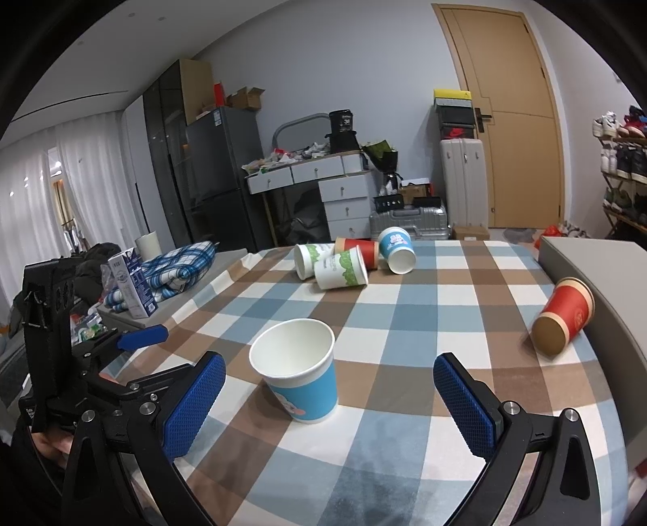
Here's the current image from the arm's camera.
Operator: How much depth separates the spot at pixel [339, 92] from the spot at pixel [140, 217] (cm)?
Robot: 70 cm
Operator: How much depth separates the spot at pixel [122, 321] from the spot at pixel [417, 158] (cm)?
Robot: 134 cm
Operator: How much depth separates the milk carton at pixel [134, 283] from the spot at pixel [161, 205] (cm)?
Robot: 200 cm
